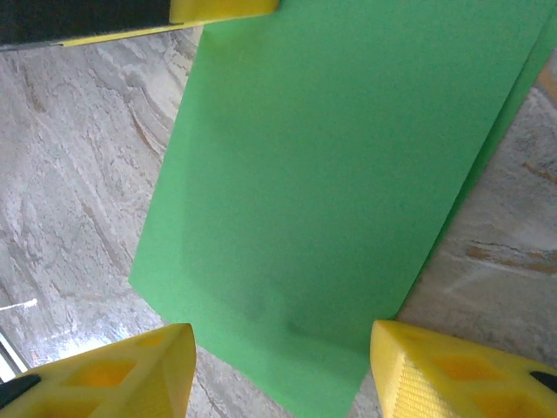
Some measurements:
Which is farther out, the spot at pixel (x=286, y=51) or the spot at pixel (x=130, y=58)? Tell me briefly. The spot at pixel (x=130, y=58) is further.
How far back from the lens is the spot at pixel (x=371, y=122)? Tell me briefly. It's roughly 3.6 inches from the lens.
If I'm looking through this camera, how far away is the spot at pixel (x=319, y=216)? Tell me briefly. Close to 4.0 inches.
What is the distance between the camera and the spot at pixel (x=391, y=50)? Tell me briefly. Estimated at 3.4 inches.
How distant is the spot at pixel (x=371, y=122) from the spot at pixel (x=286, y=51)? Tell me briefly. Estimated: 1.4 inches.
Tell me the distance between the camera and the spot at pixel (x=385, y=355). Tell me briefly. Estimated at 3.3 inches.
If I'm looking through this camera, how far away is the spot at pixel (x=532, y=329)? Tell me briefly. It's about 3.0 inches away.
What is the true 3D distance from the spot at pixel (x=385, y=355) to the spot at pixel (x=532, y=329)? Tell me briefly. Around 1.3 inches.
